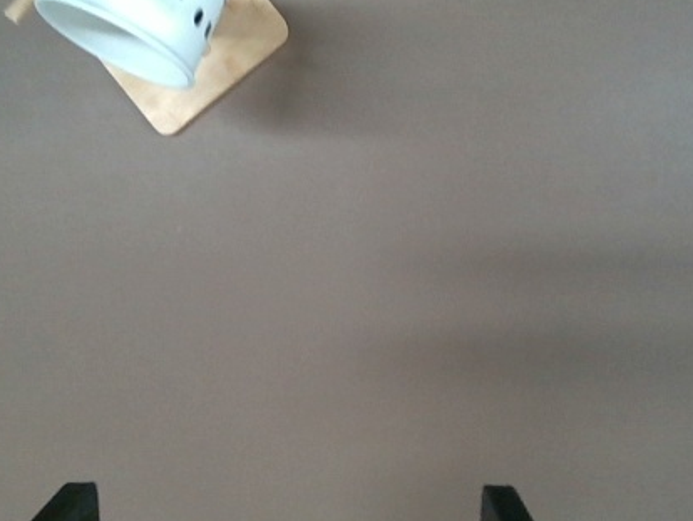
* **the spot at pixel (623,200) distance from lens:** 63.5 cm.
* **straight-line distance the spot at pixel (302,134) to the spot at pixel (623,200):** 31.8 cm.
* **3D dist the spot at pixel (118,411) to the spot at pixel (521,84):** 52.2 cm.
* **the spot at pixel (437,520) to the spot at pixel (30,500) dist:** 43.8 cm.
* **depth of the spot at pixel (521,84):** 62.2 cm.
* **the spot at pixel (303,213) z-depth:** 64.1 cm.
